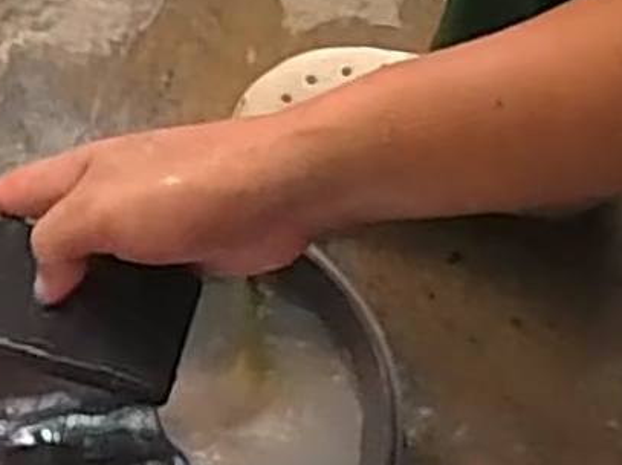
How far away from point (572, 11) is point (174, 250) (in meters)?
0.176

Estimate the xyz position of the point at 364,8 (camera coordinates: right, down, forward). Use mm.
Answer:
(42, -177, 898)

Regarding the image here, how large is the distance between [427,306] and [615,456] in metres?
0.171

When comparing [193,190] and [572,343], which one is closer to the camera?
[193,190]

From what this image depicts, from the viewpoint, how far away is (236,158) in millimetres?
423

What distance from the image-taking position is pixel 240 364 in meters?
0.640

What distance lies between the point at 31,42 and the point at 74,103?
0.062 m

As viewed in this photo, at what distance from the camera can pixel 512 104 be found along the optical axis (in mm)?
422

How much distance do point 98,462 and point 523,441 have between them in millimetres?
396

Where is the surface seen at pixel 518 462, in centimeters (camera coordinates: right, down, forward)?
(14.9, 16.5, 82.5)

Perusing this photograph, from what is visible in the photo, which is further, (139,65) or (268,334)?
(139,65)

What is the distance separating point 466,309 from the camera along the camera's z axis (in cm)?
84.8

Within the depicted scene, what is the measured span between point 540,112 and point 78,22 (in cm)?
53.5

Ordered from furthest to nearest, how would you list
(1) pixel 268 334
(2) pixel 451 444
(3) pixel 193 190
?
1. (2) pixel 451 444
2. (1) pixel 268 334
3. (3) pixel 193 190

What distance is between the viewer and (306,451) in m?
0.626

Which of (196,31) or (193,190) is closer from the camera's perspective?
(193,190)

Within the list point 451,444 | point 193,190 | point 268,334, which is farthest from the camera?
point 451,444

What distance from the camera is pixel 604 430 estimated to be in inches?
32.79

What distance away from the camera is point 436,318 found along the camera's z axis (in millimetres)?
842

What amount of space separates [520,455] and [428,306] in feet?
0.406

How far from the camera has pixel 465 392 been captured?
2.689 ft

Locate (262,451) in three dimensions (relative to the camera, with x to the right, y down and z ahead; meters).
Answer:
(-0.027, 0.120, 0.628)

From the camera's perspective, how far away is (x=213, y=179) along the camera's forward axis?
42.1cm
